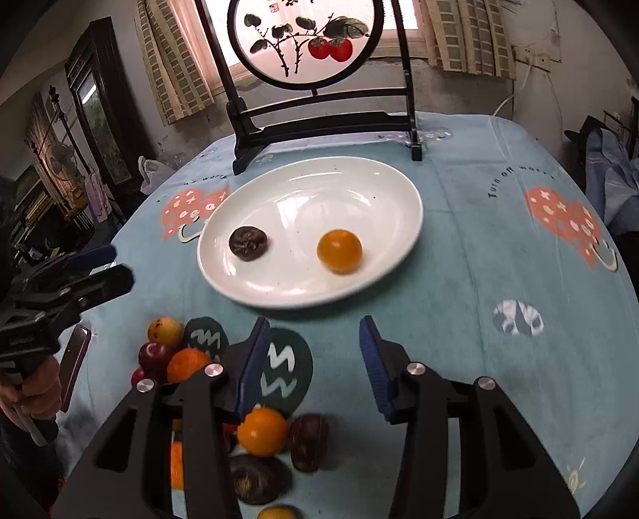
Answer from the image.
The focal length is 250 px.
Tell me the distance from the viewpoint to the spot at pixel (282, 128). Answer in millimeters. 444
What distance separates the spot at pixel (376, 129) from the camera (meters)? 0.399
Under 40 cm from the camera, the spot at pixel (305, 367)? yes
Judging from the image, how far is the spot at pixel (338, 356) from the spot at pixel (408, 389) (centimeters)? 11.5
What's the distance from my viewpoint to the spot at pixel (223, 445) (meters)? 0.050
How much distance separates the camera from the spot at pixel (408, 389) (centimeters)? 7.1
